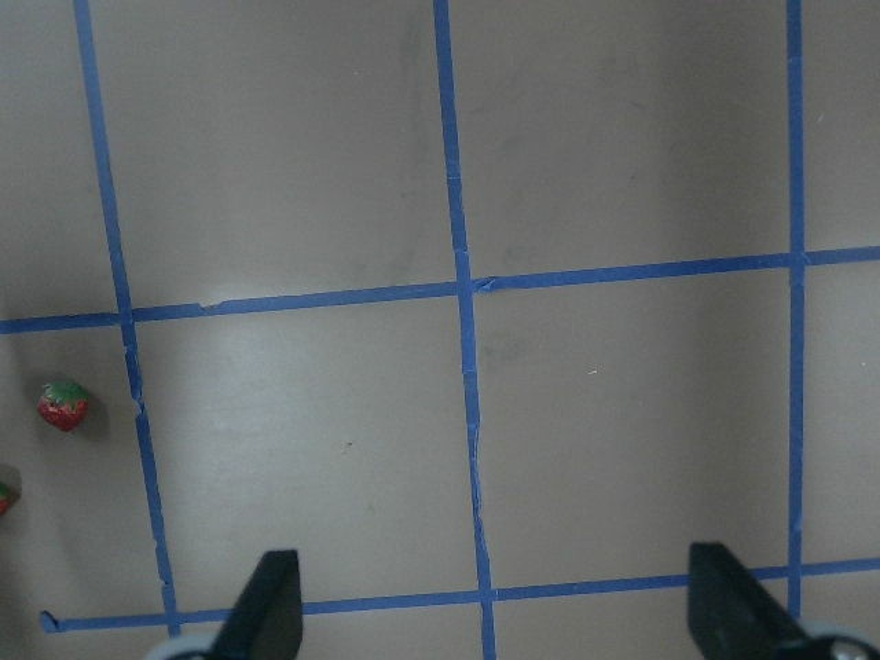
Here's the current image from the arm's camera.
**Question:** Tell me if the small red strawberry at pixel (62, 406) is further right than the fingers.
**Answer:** Nope.

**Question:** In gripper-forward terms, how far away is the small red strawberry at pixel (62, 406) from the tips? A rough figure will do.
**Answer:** 27 cm.

